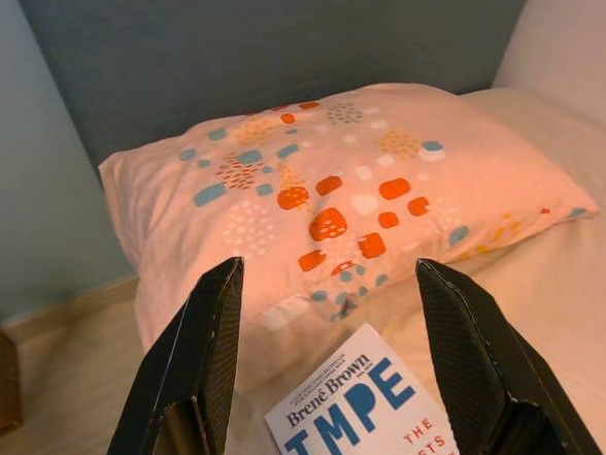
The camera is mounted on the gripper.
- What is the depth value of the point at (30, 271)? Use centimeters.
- 83.8 centimeters.
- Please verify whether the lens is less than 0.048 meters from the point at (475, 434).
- no
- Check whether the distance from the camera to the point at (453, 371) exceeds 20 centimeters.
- no
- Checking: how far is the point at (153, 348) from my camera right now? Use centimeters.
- Close to 7.9 centimeters.
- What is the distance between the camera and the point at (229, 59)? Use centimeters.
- The point at (229, 59) sits about 61.1 centimeters away.
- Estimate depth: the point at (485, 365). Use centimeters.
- It's about 7.7 centimeters away.
